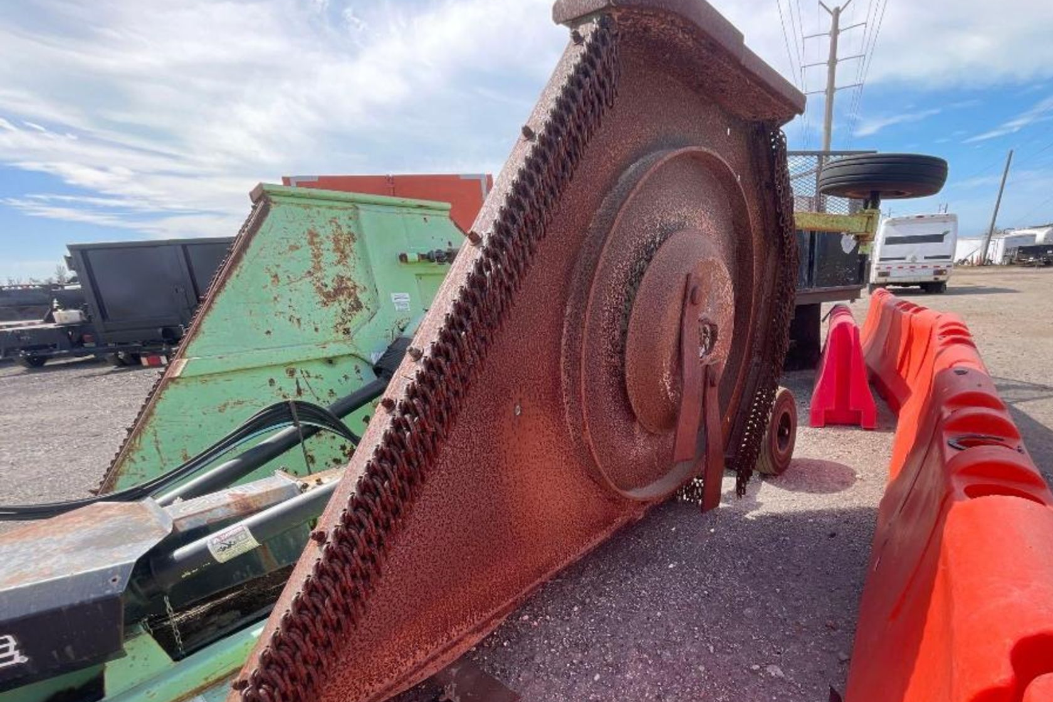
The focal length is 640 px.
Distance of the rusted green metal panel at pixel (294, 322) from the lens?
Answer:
2.28 m
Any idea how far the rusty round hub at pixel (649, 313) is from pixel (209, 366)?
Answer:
1.52 m
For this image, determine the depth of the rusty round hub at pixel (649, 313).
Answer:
1.65 m
